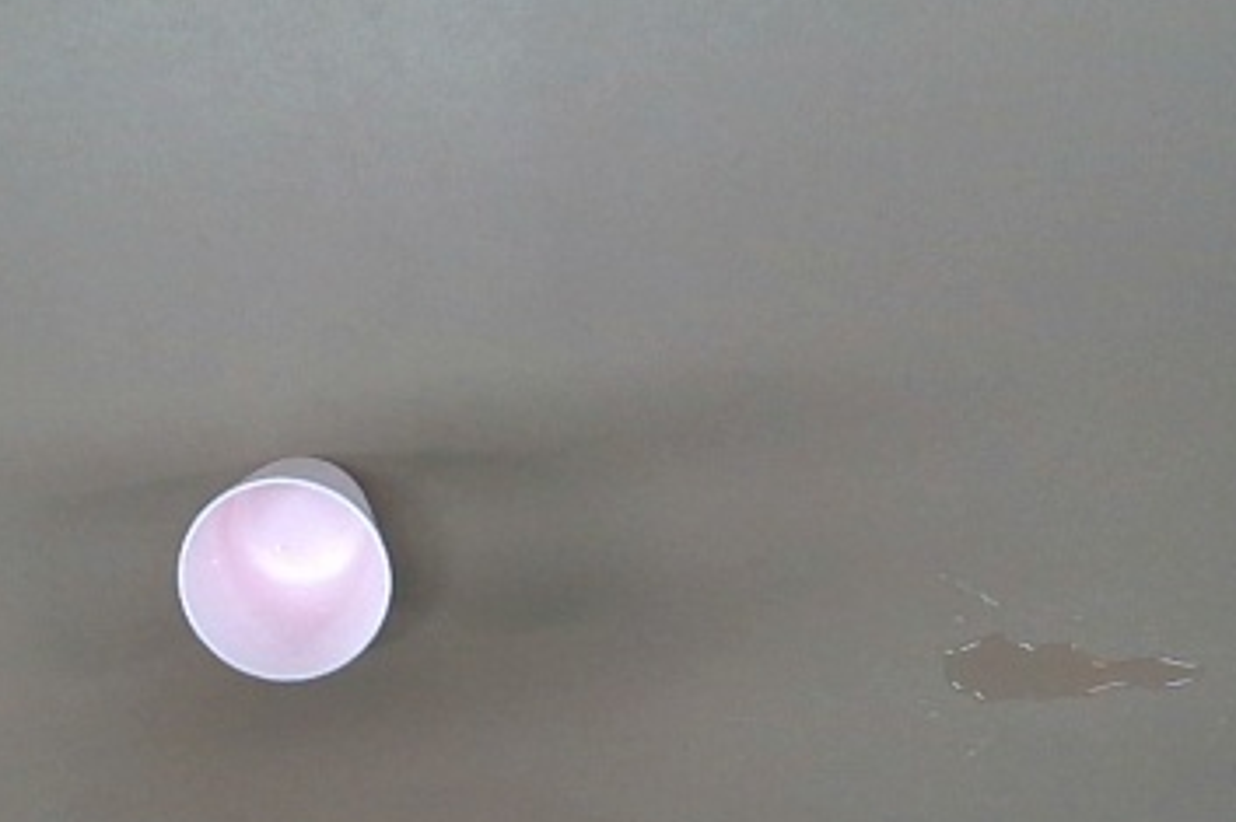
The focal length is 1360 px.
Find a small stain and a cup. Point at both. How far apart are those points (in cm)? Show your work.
Small stain: pixel (999, 669), depth ≈ 58.9 cm
Cup: pixel (285, 561), depth ≈ 56.1 cm
Gap in the image plane ≈ 31.2 cm
Depth gap = 58.9 - 56.1 = 2.8 cm
Distance = sqrt(gap in the image plane^2 + depth gap^2) = sqrt(31.2^2 + 2.8^2) = 31.3 cm
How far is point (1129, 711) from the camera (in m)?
0.595
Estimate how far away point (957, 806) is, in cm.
60.5
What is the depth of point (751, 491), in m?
0.568
